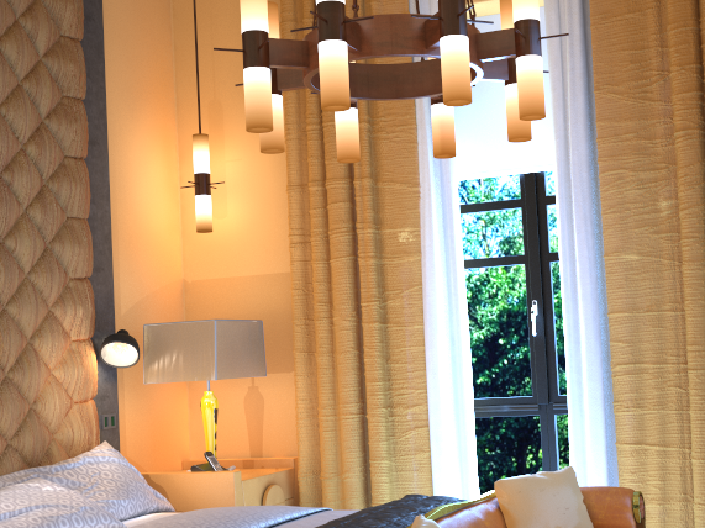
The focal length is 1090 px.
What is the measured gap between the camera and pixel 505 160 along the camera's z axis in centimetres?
578

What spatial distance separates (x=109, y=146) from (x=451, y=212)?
5.91ft

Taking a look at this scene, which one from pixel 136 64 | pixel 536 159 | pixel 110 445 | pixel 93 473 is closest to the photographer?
pixel 93 473

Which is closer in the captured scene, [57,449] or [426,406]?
[57,449]

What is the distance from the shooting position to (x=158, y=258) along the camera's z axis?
6.12 m

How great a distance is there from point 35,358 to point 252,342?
113 centimetres

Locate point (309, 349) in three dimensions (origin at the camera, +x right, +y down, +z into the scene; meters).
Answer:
(-0.22, 0.45, 5.78)

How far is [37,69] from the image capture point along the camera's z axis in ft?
17.2

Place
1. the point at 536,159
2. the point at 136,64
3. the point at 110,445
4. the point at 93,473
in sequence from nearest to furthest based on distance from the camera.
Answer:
1. the point at 93,473
2. the point at 110,445
3. the point at 536,159
4. the point at 136,64

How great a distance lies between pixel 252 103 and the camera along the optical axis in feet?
11.6

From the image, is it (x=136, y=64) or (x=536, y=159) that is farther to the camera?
(x=136, y=64)

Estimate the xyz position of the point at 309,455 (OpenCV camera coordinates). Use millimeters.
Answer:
(-223, 1001, 5718)

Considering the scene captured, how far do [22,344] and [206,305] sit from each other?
1.43m

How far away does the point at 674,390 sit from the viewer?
4.99 metres

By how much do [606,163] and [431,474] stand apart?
177 centimetres

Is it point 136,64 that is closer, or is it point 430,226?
point 430,226

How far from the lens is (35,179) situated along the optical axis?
512 centimetres

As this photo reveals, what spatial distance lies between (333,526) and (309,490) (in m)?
1.86

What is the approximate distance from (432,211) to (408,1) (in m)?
1.10

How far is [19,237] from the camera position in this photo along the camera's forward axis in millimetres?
5007

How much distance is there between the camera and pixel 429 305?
550 centimetres

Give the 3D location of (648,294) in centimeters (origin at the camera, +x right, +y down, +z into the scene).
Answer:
(140, 14, 507)

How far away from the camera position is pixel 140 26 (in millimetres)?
6151
